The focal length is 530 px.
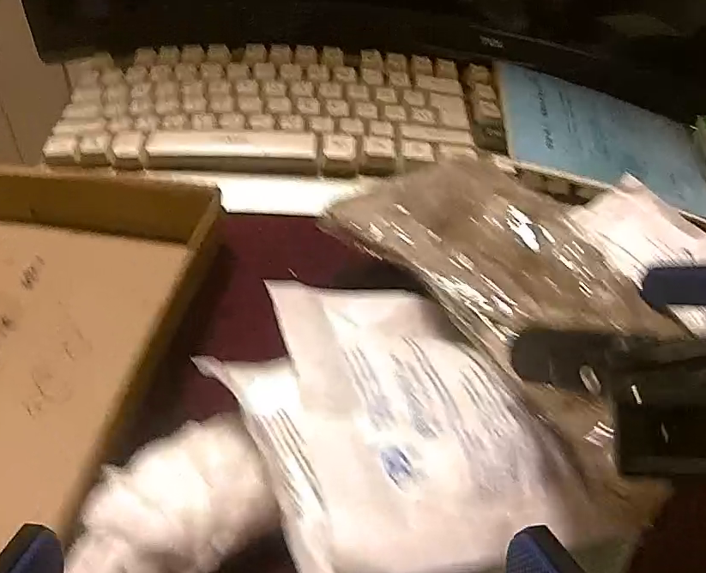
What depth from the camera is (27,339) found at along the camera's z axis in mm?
212

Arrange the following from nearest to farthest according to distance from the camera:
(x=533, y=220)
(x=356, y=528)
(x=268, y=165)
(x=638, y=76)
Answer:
1. (x=356, y=528)
2. (x=533, y=220)
3. (x=268, y=165)
4. (x=638, y=76)

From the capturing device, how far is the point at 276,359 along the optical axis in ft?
0.73

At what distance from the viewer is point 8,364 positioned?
0.20 metres

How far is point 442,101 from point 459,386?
0.779ft

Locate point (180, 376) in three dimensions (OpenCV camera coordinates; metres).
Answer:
(-0.073, 0.037, 0.212)

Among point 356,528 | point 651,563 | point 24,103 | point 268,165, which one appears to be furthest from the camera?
point 24,103

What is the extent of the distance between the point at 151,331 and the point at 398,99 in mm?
239

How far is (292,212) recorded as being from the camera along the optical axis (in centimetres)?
29.6

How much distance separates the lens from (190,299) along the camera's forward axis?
23.0 centimetres

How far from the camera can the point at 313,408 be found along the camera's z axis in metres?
0.15

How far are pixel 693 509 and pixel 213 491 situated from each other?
0.20 metres

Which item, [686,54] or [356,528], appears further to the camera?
[686,54]

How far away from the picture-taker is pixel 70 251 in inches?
10.13

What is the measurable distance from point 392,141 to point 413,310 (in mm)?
145

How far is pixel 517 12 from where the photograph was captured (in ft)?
1.10

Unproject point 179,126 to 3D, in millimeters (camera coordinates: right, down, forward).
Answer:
(-105, -103, 308)

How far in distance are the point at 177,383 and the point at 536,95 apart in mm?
300

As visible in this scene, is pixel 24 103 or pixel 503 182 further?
pixel 24 103

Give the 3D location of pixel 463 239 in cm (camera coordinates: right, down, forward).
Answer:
(4.6, -2.0, 21.4)

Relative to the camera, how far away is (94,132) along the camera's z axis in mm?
302

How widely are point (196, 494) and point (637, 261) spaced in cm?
21.9

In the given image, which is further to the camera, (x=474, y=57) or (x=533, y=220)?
(x=474, y=57)
